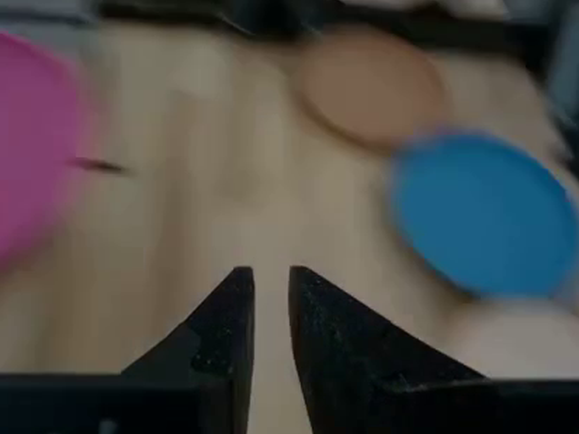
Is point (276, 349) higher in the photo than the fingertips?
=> No.
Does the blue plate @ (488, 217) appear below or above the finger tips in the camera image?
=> In the camera image, the blue plate @ (488, 217) is above the finger tips.
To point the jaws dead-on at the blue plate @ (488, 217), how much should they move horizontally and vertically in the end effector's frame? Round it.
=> You'd move 25 centimetres to the right and 11 centimetres down.
